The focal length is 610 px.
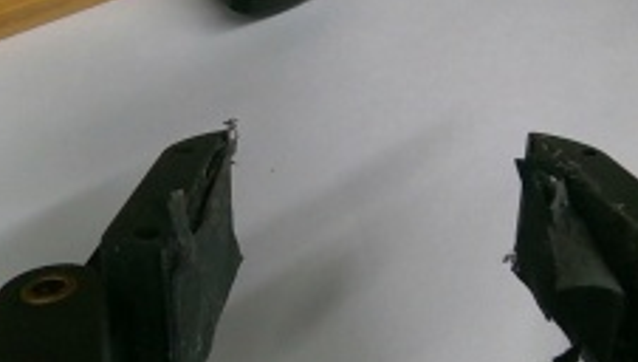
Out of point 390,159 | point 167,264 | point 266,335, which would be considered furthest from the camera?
point 390,159

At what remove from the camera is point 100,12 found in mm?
164

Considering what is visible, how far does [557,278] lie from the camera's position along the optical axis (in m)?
0.083

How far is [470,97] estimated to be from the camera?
17.9 cm

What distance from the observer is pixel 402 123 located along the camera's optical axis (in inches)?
6.70

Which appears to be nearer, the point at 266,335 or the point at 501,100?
the point at 266,335

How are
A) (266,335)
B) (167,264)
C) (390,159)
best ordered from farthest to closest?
(390,159) > (266,335) > (167,264)

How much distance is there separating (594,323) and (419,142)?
0.095m

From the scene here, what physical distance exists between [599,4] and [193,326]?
0.615ft

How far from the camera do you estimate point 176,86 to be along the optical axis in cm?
16.0

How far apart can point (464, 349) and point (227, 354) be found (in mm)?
57

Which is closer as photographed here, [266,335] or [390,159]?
[266,335]

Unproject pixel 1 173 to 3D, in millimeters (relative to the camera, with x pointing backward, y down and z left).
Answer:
(-143, -2, 74)

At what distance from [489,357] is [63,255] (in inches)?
4.06

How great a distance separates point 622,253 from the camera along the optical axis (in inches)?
2.96

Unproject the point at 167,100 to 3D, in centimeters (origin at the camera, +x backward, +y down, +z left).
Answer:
(-15.8, -2.1, 3.9)

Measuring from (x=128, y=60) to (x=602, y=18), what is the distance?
0.510 feet

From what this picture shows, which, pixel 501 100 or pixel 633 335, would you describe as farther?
pixel 501 100

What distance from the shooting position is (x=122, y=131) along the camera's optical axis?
0.153 metres

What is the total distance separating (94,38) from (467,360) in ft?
0.412

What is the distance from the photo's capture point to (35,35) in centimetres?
15.7

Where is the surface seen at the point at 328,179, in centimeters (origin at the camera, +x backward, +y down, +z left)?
(-15.9, -0.1, -0.3)

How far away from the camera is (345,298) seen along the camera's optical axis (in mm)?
148
